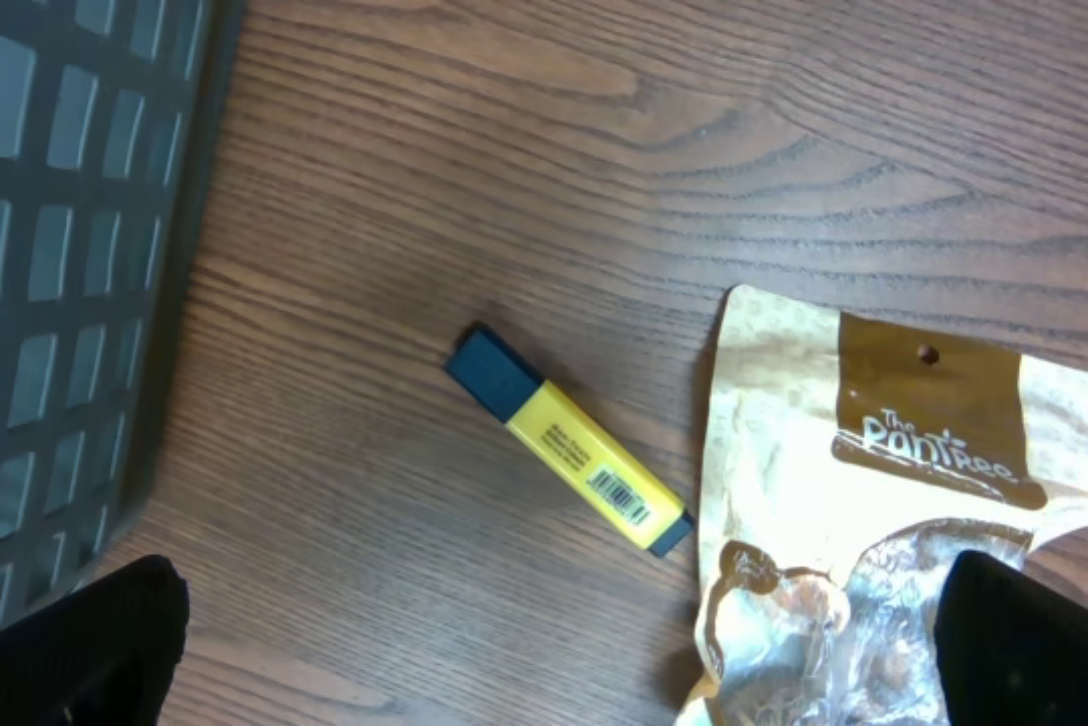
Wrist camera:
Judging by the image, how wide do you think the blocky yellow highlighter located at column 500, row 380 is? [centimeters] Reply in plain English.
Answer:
Something like 2.4 cm.
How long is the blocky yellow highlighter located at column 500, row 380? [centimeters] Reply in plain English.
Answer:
Somewhere around 11.5 cm.
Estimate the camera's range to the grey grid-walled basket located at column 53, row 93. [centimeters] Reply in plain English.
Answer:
Maybe 15.6 cm.
